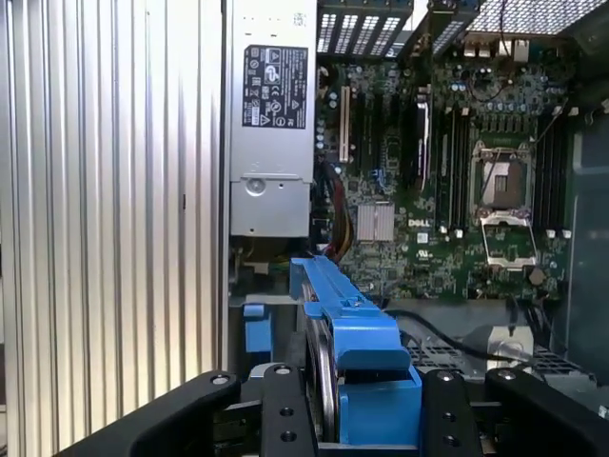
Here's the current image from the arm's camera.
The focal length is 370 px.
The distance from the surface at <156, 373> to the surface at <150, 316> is 7.4 centimeters.
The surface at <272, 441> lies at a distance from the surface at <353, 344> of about 3.7 centimeters.
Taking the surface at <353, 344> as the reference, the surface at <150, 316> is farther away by 36.2 centimeters.
